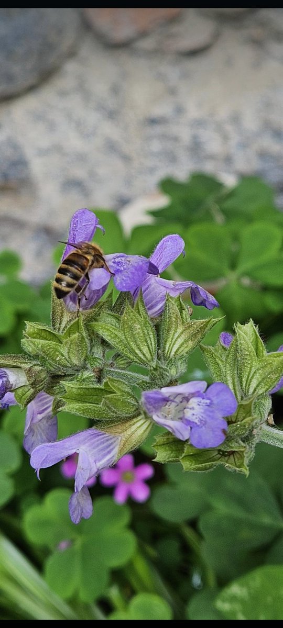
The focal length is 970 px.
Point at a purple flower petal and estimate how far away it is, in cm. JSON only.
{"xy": [76, 444], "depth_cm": 17.0}
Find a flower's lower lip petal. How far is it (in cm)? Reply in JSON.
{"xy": [194, 292], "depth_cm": 17.5}
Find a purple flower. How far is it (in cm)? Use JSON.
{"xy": [114, 261], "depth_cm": 17.2}
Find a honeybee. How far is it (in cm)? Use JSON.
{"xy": [78, 269], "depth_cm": 17.6}
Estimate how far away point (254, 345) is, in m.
0.173
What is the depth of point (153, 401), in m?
0.161
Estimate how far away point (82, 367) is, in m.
0.171
